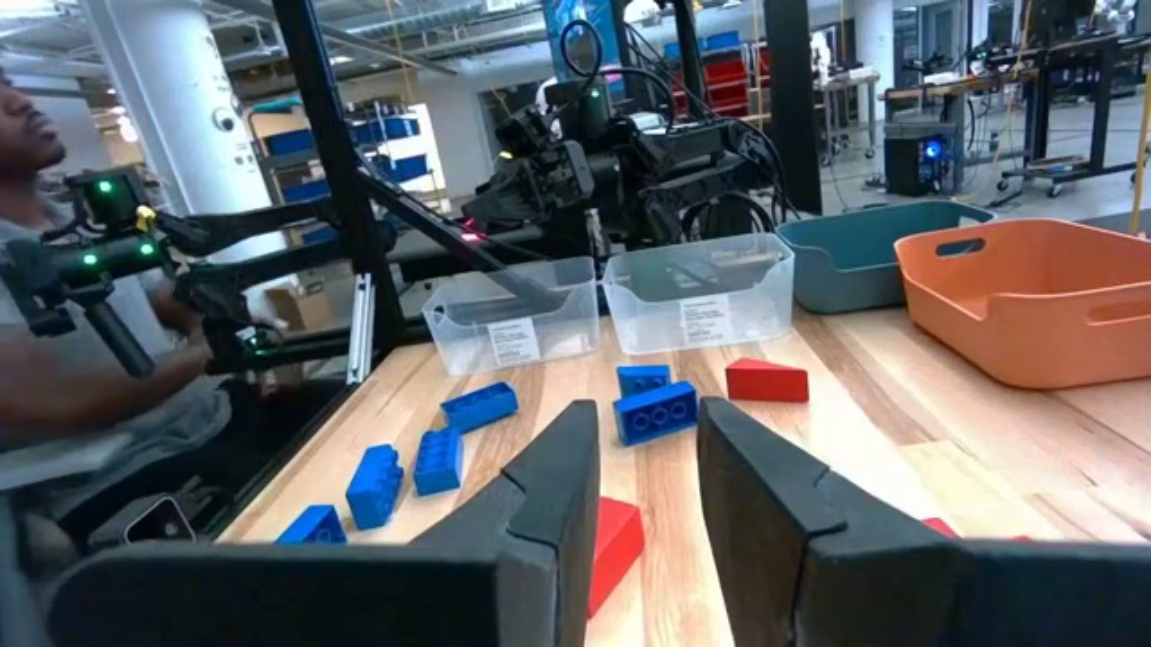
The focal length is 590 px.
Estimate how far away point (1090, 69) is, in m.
3.854
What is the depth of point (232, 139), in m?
3.199
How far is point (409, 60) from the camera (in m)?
4.118
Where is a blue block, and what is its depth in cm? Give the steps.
Pixel: (657, 412)
Endpoints: (650, 390), (663, 433)
Size in the image = sqrt((663 - 650)^2 + (433 - 390)^2) = 45 px
True size ≈ 3.6 cm
Distance = focal length * true size / size in the image = 590 * 3.6 / 45 = 47.2 cm
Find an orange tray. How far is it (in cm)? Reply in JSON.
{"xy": [1056, 297], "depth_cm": 38.5}
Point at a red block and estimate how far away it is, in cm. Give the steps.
Pixel: (761, 380)
Endpoints: (727, 378), (806, 381)
Size in the image = sqrt((806 - 727)^2 + (381 - 378)^2) = 79 px
True size ≈ 6.2 cm
Distance = focal length * true size / size in the image = 590 * 6.2 / 79 = 46.3 cm
